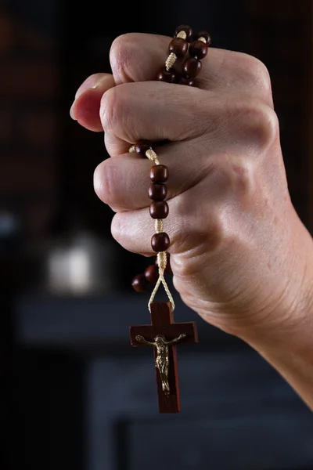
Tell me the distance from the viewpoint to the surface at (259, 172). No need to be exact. It's about 434 mm away.
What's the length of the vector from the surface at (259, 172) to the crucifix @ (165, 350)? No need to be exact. Close to 82 mm.
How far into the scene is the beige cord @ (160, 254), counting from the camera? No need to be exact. Depth: 434 mm.
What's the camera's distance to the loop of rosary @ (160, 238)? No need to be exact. Its depth is about 418 mm.
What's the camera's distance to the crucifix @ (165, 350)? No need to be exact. Its depth is about 446 mm.
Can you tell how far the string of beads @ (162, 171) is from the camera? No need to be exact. Around 406 mm.
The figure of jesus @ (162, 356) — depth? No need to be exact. I'd estimate 447 mm.
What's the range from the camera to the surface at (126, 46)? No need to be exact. That's 416 mm.
